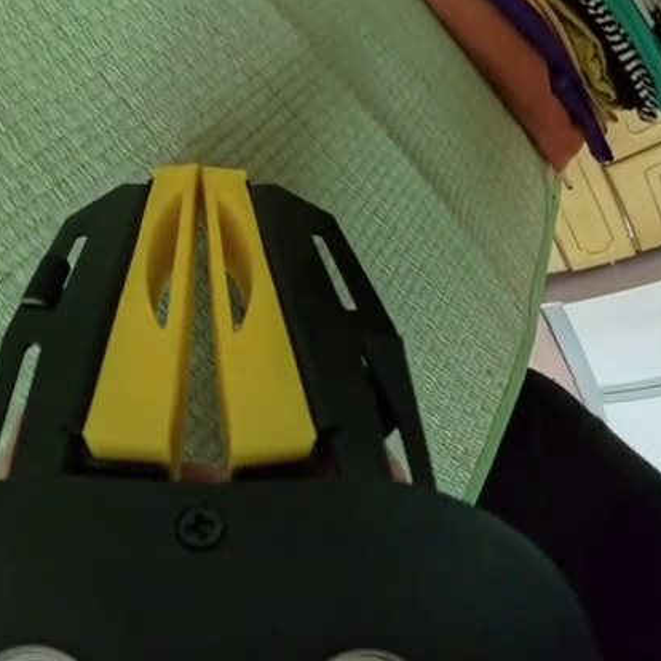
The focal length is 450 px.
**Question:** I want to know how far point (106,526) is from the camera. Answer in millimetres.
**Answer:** 52 millimetres

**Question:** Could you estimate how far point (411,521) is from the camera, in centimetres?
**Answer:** 6.2 centimetres

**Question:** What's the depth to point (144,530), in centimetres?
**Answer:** 5.3 centimetres

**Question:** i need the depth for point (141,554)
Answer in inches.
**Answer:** 2.0 inches

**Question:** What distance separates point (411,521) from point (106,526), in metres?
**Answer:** 0.040 metres

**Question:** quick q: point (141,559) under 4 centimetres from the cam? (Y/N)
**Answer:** N

